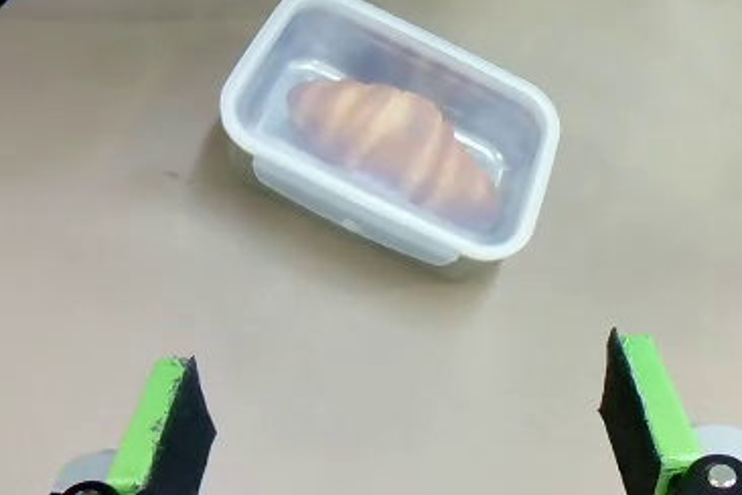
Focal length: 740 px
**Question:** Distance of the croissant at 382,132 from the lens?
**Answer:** 443 millimeters.

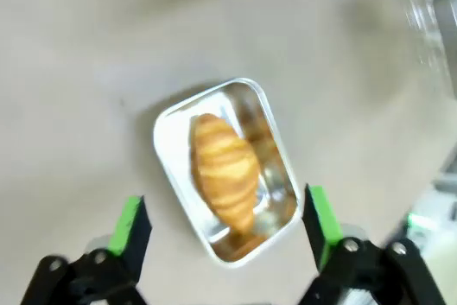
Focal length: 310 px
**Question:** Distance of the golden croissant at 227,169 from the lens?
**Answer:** 332 millimeters.

